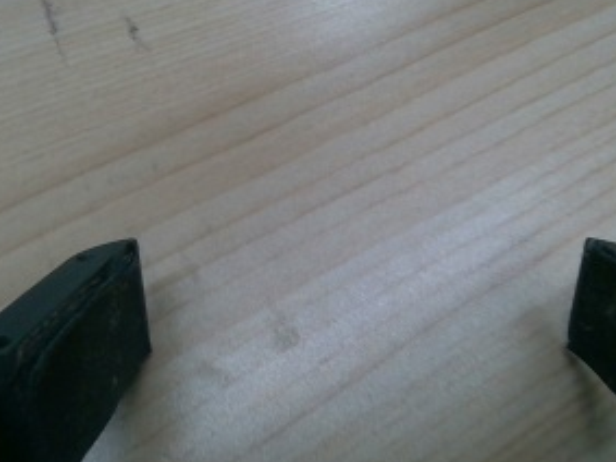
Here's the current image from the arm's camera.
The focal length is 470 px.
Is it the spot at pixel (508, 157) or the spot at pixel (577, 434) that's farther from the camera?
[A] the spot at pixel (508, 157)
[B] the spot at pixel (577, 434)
[A] the spot at pixel (508, 157)
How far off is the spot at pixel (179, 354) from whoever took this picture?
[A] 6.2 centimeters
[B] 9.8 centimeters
[B] 9.8 centimeters
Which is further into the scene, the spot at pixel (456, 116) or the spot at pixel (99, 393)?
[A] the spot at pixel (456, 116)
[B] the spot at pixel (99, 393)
[A] the spot at pixel (456, 116)
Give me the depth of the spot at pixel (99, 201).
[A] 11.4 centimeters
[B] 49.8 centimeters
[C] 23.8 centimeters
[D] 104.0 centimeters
[A] 11.4 centimeters
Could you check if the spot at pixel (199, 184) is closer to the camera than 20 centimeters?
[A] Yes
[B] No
[A] Yes
